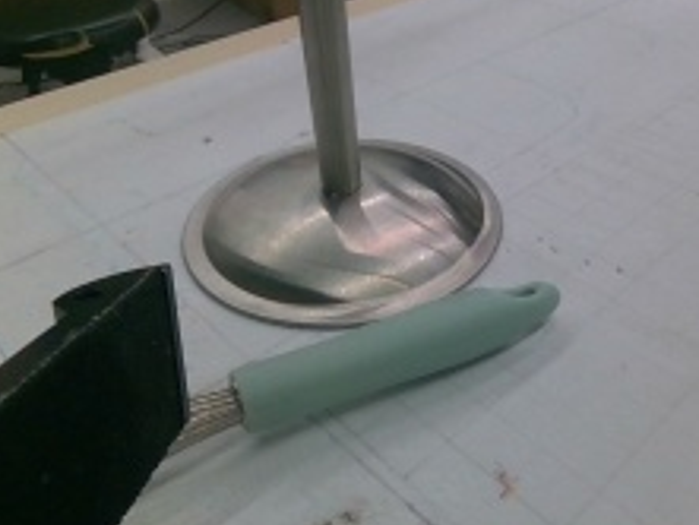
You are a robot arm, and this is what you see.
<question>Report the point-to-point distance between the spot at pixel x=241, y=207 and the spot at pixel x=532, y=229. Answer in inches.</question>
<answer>5.4 inches</answer>
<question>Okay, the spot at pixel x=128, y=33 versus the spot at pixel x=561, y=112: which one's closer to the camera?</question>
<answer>The spot at pixel x=561, y=112</answer>
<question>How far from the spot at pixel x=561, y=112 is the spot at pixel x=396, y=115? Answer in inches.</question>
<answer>4.0 inches</answer>
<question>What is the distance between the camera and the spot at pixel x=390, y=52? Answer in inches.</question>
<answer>19.6 inches</answer>
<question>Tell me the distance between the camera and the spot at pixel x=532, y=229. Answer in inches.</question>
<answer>12.4 inches</answer>
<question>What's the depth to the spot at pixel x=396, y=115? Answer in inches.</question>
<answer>16.4 inches</answer>
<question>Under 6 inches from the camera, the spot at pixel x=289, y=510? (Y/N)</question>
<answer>N</answer>
